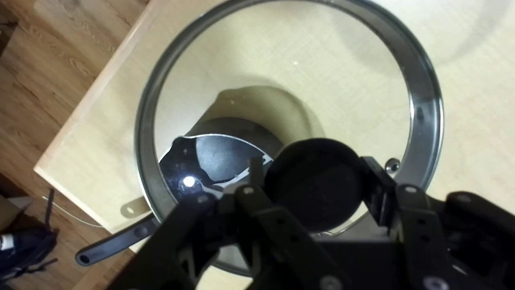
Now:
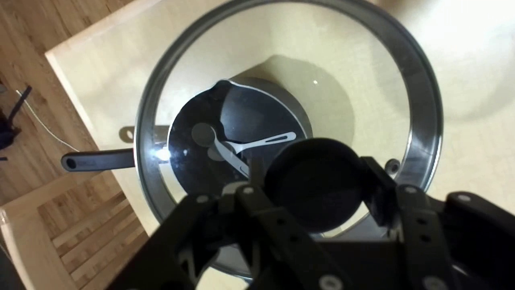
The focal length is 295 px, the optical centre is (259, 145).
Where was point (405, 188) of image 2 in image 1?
on the gripper
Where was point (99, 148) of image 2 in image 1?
[110, 231]
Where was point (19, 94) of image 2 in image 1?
[46, 199]
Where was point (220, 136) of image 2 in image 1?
[207, 182]
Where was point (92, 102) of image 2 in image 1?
[87, 194]
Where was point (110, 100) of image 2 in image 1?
[102, 187]
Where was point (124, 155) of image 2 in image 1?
[126, 234]
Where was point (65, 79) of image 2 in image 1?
[58, 184]
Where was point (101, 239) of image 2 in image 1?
out of view
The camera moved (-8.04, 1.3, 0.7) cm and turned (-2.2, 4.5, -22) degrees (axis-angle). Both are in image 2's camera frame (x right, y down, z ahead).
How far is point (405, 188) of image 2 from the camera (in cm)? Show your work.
Match in image 1: it moves with the camera, so can't triangulate
Depth ~ 12.6 cm
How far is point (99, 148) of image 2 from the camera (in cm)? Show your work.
Match in image 1: (110, 231)
Lens distortion: small
With the camera's turn undone = (110, 231) rotated by (2.2, -4.5, 22) degrees = (61, 154)
Shift in x = 61 - 99 = -38 px
Pixels from centre = 61 - 259 = -198 px
Depth = (focal length * move right - pixels from centre * move ahead) / shift = (295 * (-8.04) - (-198) * 0.7) / (-38) = (-2371.8 - (-138.6)) / (-38) = -2233.2 / (-38) = 58.8 cm
